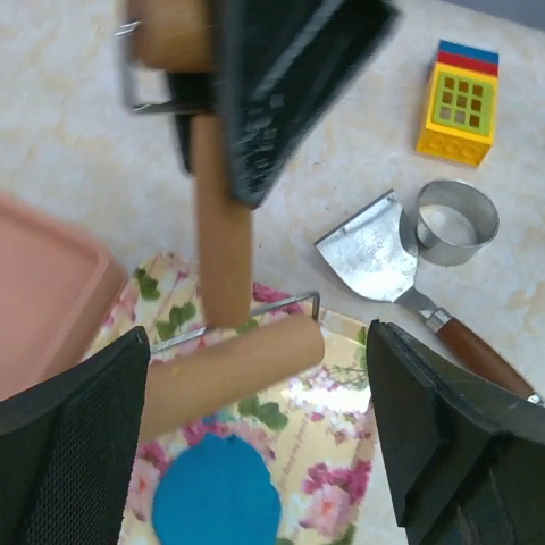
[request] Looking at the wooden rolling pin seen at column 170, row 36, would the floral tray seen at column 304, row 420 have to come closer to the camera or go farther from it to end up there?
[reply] Closer.
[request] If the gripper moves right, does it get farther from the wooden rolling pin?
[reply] Yes.
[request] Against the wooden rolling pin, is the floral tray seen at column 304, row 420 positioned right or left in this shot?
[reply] Right.
